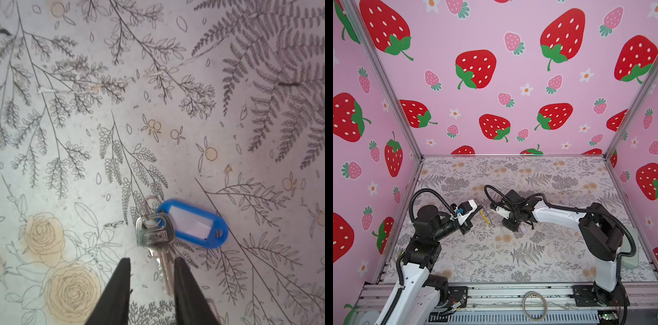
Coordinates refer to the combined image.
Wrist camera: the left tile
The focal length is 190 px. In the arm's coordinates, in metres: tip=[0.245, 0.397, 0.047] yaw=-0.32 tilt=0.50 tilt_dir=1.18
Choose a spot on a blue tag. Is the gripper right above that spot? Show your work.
Blue tag: at (191, 237)
Going straight down, the gripper lands at: (148, 246)
Offset right in the image ≈ 0.028 m
Offset up in the image ≈ 0.006 m
Image right, in the arm's axes = (cos(yaw), sin(yaw)) = (cos(-0.32), sin(-0.32)) = (0.949, -0.315)
Image up, in the arm's axes = (-sin(yaw), cos(yaw)) = (0.315, 0.949)
Move = offset right × image right + offset up × image up = 0.028 × (0.949, -0.315) + 0.006 × (0.315, 0.949) = (0.028, -0.003) m
Goal = tip + move = (0.245, 0.397) + (0.028, -0.003) = (0.273, 0.394) m
Distance to move = √(0.028² + (-0.003)²) = 0.028 m
Lined up (within 0.02 m)? 0.028 ≥ 0.02, so no
